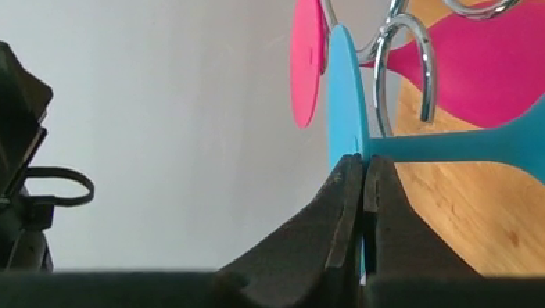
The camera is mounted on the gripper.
In the depth comparison of the curled hook at (404, 70) and the spot at pixel (83, 17), the closer one is the curled hook at (404, 70).
The estimated depth of the spot at pixel (48, 77) from the camera is 33 inches.
From the viewpoint of this photo, the spot at pixel (74, 161) is 34 inches away.
The real-world distance between the curled hook at (404, 70) and the spot at pixel (83, 17) is approximately 23 inches.
